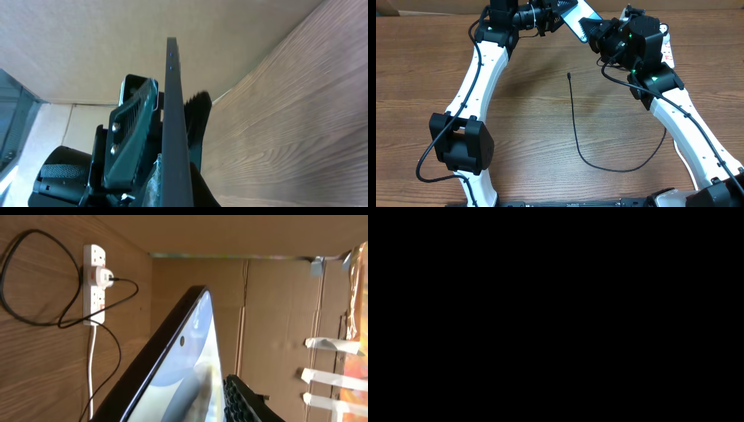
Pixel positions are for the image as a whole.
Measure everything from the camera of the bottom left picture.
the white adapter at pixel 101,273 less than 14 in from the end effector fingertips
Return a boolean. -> False
